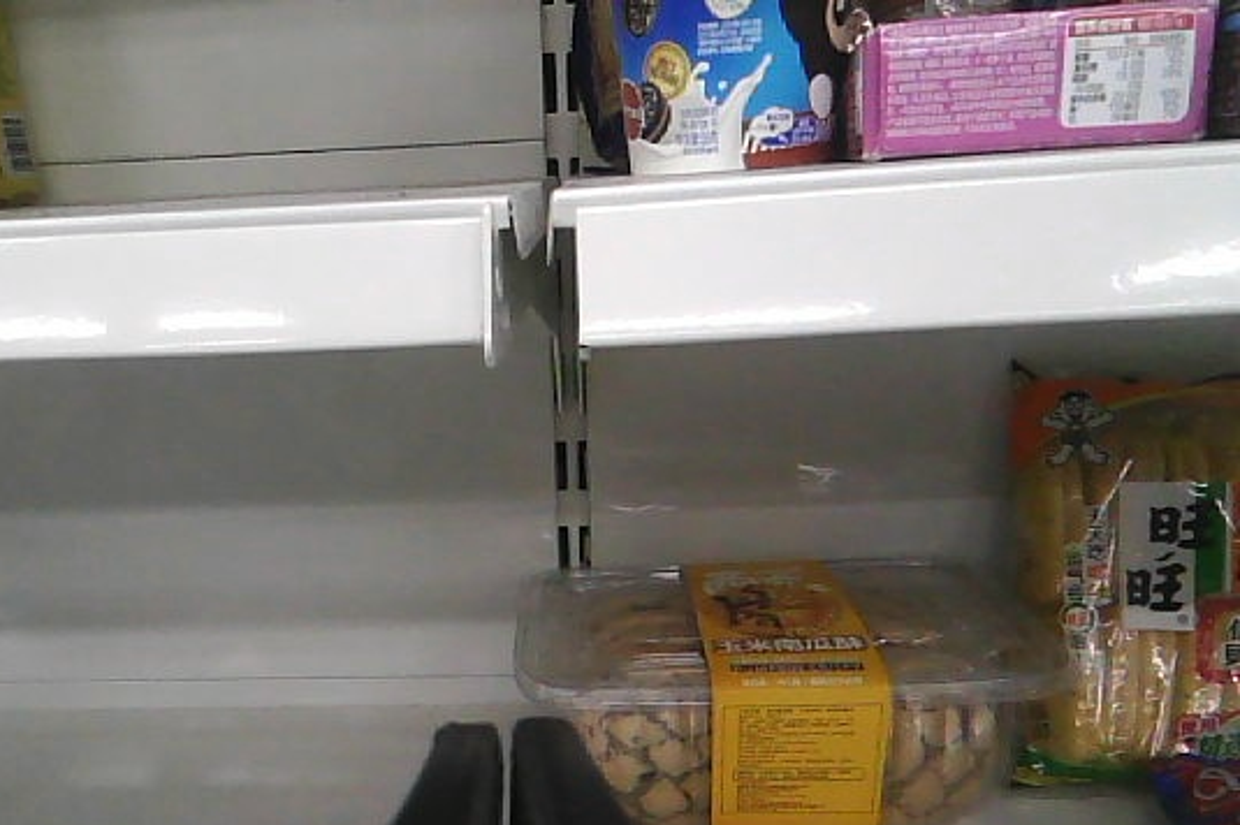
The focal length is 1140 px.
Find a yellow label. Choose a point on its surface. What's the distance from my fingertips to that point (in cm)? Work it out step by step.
Where the fingertips would meet: pixel (500, 802), depth ~ 12.0 cm
Yellow label: pixel (777, 698), depth ~ 48.0 cm
Ahead = object depth - fingertip depth = 48.0 - 12.0 = 36.0 cm
Right of the fingertips ~ 11.6 cm
Down from the fingertips ~ 4.6 cm
Total distance = sqrt(ahead**2 + right**2 + down**2) = sqrt(36.0**2 + 11.6**2 + 4.6**2) = 38.1 cm
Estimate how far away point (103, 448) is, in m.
0.653
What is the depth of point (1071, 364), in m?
0.573
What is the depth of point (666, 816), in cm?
52.7
